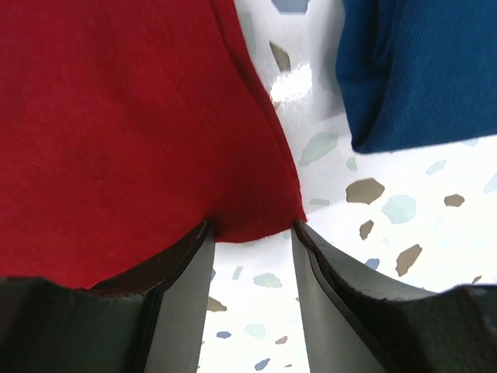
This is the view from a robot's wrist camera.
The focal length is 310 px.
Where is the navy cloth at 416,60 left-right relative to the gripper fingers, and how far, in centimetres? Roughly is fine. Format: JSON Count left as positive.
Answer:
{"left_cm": -5}
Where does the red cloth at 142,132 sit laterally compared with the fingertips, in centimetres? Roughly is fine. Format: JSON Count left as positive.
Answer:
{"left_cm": 4}
